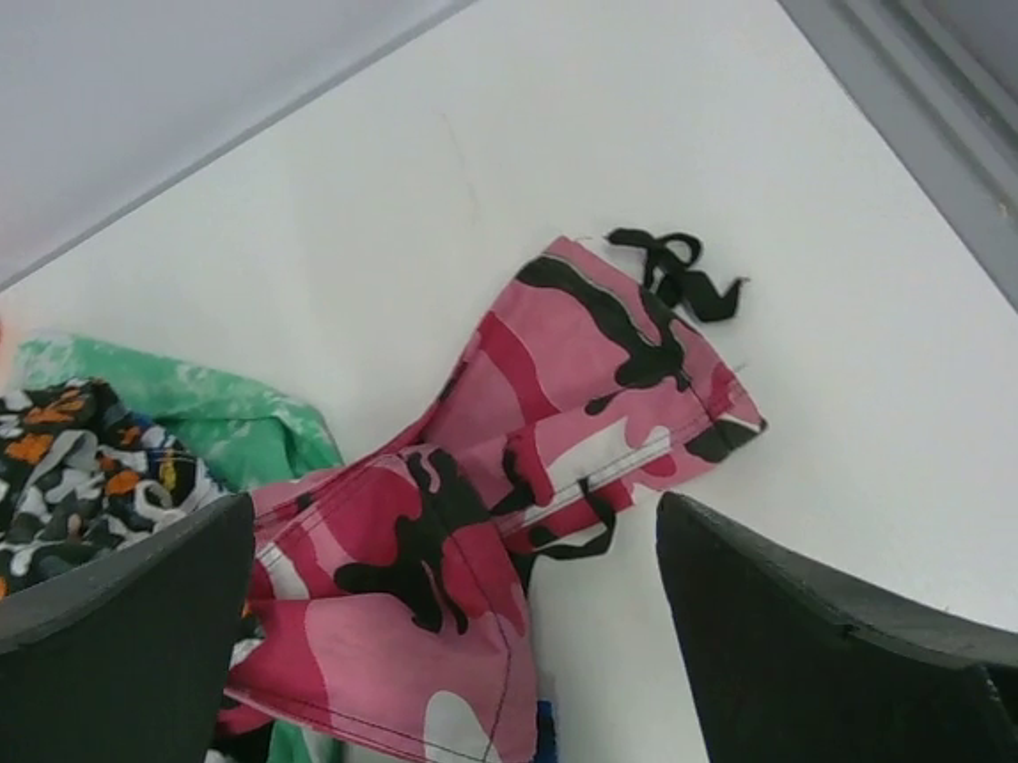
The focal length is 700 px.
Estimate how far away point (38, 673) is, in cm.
7.4
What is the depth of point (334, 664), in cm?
29.4
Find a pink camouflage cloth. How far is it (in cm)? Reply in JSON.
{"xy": [582, 403], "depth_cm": 35.9}
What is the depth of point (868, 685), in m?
0.073
